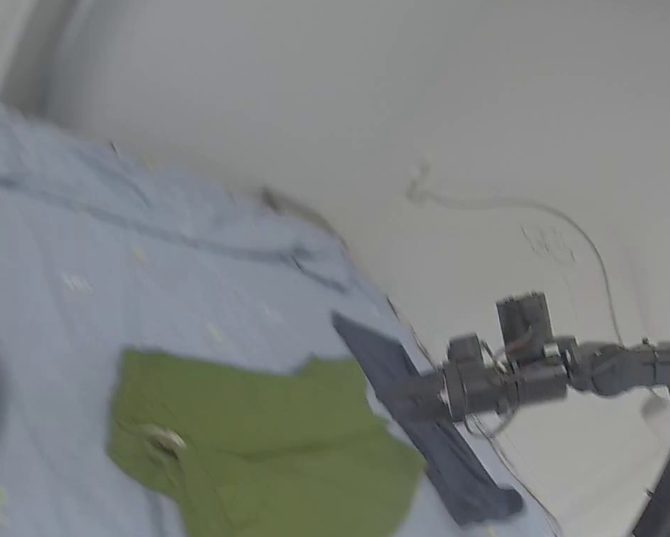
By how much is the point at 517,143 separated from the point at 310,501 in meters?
1.396

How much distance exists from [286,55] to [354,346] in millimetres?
1439

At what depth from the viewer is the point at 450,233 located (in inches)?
54.93

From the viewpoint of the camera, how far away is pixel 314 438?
47.5cm

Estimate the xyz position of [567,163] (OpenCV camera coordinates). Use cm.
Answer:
(76.3, -38.1, 113.8)

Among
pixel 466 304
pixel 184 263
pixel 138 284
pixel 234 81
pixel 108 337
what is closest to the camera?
pixel 108 337

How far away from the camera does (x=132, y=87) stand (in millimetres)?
1441

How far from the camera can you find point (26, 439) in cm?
24.4

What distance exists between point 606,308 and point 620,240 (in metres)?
0.208

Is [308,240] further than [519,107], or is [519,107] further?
[519,107]

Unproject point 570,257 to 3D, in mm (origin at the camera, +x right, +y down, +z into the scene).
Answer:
(713, -64, 1037)

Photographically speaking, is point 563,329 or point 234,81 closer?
point 563,329

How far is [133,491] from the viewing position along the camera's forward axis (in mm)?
273

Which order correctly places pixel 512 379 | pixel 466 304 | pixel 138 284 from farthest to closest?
pixel 466 304
pixel 138 284
pixel 512 379

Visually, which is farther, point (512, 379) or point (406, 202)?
point (406, 202)

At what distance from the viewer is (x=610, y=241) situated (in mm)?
964

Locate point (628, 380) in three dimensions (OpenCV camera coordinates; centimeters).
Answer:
(29.9, 9.3, 30.3)

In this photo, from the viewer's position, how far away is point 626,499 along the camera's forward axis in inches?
26.55

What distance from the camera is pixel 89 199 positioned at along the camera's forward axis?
681 millimetres

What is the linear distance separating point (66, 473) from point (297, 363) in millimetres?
462

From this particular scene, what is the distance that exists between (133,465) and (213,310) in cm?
38.5

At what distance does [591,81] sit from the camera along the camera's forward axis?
1141 millimetres

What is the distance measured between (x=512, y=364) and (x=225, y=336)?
1.450 feet
